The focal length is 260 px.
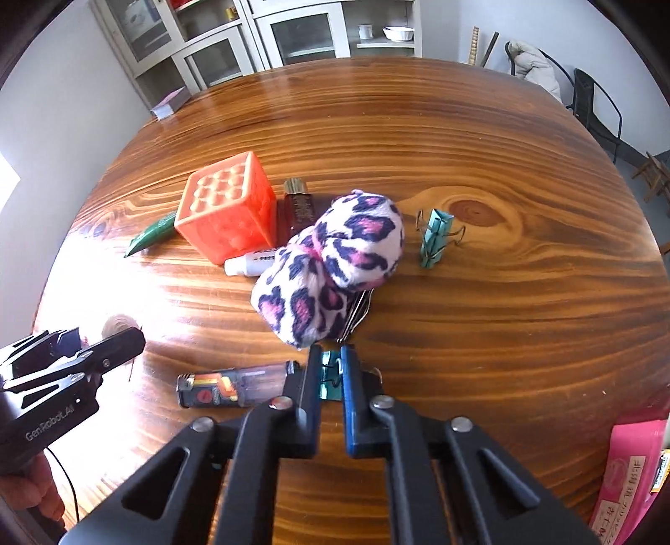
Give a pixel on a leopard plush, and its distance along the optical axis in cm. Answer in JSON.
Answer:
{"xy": [330, 268], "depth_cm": 11.5}

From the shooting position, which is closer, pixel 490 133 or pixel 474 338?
pixel 474 338

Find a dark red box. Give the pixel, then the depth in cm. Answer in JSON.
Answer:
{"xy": [300, 206], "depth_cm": 15.9}

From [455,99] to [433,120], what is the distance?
0.090m

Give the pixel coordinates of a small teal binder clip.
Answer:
[325, 387]

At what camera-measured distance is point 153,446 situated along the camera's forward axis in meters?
0.126

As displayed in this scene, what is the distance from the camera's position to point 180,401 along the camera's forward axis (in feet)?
0.426

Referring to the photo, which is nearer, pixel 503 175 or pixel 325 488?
pixel 325 488

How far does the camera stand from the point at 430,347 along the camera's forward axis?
13.2 centimetres

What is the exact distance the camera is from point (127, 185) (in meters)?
0.285

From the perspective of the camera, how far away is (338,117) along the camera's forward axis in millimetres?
244

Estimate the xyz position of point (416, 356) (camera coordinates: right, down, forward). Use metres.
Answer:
(0.047, 0.038, 0.131)

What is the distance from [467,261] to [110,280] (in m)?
0.328

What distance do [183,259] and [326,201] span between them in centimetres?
12.6

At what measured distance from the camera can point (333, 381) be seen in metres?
0.125

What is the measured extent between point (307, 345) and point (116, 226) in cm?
31.0

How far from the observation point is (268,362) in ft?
0.468

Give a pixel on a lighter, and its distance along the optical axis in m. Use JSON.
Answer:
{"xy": [235, 387], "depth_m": 0.128}

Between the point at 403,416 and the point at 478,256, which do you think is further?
the point at 478,256

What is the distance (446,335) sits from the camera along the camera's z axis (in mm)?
133

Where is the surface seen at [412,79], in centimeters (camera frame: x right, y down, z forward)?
(12.5, -31.4, 28.2)

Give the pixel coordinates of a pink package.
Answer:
[632, 473]
